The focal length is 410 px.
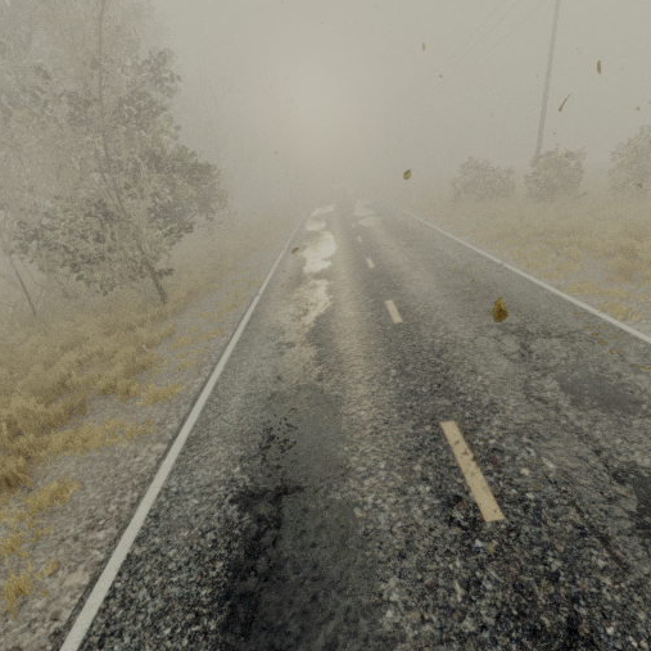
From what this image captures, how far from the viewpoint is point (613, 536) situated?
342cm

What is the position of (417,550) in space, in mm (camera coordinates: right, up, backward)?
(797, -1895, -3650)

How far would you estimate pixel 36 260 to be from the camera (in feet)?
44.3

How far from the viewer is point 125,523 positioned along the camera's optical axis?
16.0 ft

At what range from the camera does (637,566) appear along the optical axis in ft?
10.4

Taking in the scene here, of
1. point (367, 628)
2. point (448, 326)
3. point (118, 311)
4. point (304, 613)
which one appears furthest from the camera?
point (118, 311)

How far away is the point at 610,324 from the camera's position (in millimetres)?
7004

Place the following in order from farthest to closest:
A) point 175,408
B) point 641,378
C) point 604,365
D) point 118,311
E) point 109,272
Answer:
point 118,311
point 109,272
point 175,408
point 604,365
point 641,378

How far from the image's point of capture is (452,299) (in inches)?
360

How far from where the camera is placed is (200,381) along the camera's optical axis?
803 centimetres

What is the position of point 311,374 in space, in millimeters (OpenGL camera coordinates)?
(-223, -789, -7032)

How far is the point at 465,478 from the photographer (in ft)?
14.0

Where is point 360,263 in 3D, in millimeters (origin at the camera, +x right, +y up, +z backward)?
(1203, 2149, -13828)

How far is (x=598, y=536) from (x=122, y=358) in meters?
8.49

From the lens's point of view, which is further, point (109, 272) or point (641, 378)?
point (109, 272)

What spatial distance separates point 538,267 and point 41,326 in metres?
15.0

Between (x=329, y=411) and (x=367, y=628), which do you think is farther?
(x=329, y=411)

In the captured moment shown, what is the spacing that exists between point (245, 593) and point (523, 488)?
267 cm

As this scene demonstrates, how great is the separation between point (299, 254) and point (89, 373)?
1032cm

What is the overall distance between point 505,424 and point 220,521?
3.35 meters

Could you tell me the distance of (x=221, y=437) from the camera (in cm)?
590

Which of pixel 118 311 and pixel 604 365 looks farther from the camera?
pixel 118 311
